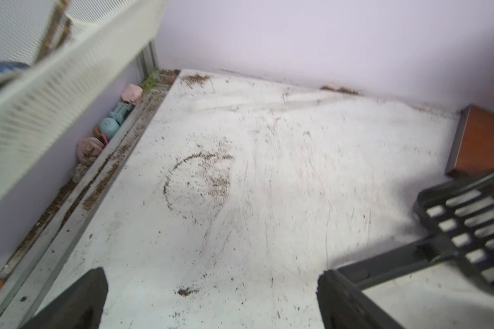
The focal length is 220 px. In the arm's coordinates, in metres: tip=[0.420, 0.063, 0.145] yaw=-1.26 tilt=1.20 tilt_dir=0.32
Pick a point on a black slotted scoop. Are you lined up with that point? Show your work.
Black slotted scoop: pixel (474, 212)
Spot straight below the gripper: (215, 325)
Error right in the picture ~ 0.283 m
Error up in the picture ~ 0.093 m
Picture right, in the arm's axes = (cos(yaw), sin(yaw)) = (cos(-1.26), sin(-1.26)) = (0.306, -0.952)
Picture up, in the arm's axes = (-sin(yaw), cos(yaw)) = (0.952, 0.306)
Move = error right * picture right + error up * picture up = 0.283 * (0.306, -0.952) + 0.093 * (0.952, 0.306) = (0.175, -0.241) m
Goal = tip + move = (0.420, 0.063) + (0.175, -0.241) = (0.595, -0.178) m
Distance to move = sqrt(0.175**2 + (-0.241)**2) = 0.298 m
Lined up (within 0.02 m)? 0.298 >= 0.02, so no
